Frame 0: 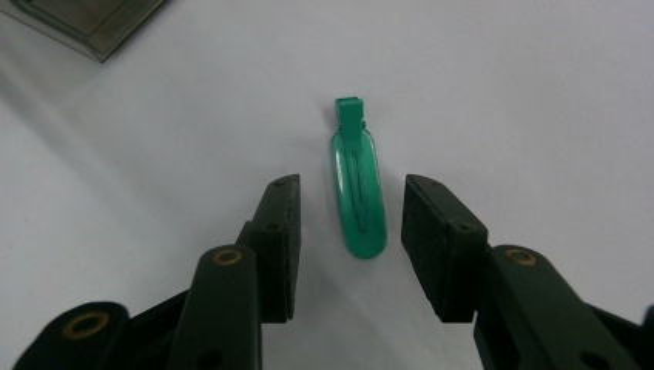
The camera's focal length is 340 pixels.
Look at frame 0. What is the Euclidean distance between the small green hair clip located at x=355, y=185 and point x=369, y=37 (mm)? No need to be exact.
51 millimetres
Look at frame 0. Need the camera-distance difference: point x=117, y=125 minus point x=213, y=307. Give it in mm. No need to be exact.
58 millimetres
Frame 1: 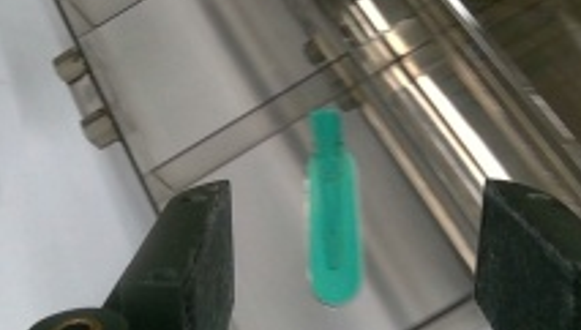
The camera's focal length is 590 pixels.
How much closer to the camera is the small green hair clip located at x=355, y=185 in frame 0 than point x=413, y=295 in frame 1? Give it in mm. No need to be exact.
107 millimetres
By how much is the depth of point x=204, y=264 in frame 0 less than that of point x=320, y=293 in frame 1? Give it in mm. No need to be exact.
88 millimetres
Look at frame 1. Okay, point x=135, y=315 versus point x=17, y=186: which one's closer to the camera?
Point x=135, y=315
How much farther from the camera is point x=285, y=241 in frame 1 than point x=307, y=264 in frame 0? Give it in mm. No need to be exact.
119 millimetres
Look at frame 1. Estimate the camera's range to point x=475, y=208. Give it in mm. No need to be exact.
227 millimetres
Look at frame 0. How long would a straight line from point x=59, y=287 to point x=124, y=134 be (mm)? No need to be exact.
59 millimetres
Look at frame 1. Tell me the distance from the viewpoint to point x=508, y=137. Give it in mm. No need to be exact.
237 millimetres
